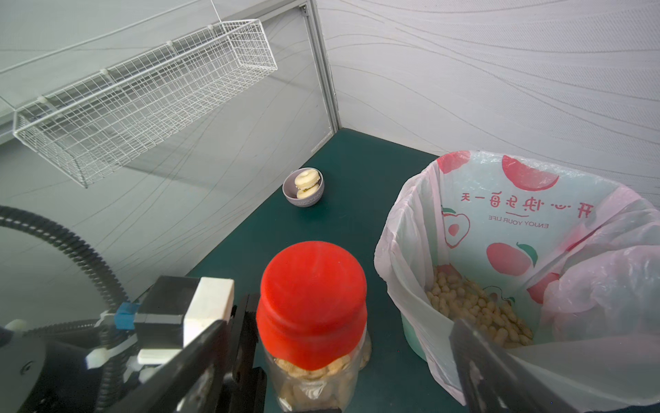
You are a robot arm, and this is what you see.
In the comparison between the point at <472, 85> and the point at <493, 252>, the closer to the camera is the point at <493, 252>.
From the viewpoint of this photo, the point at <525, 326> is 0.327 m away.
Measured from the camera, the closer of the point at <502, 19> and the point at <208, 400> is the point at <208, 400>.
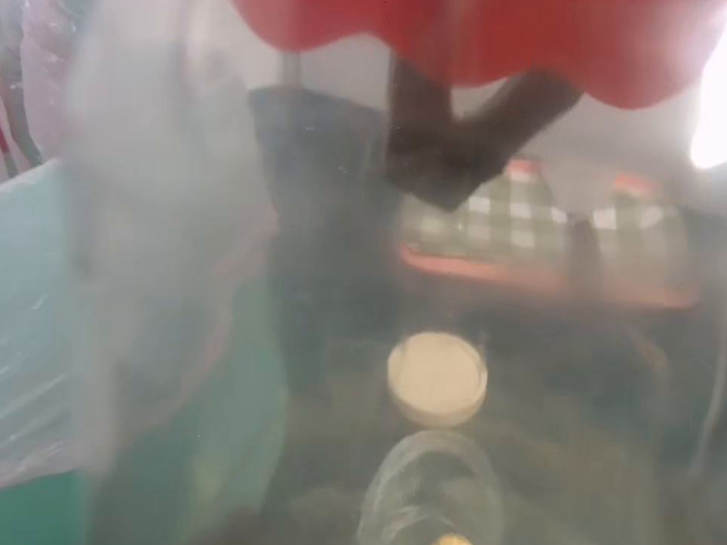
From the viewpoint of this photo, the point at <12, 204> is 0.140 m away.
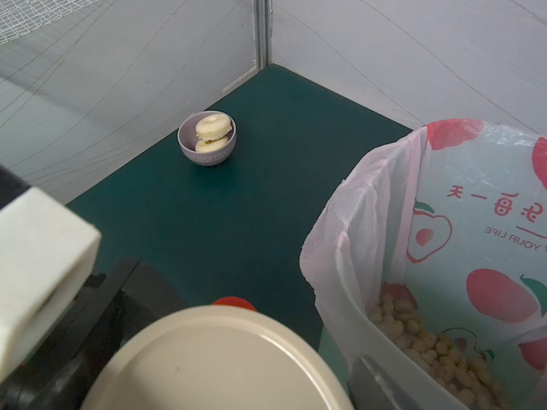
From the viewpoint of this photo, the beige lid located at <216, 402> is 0.090 m away.
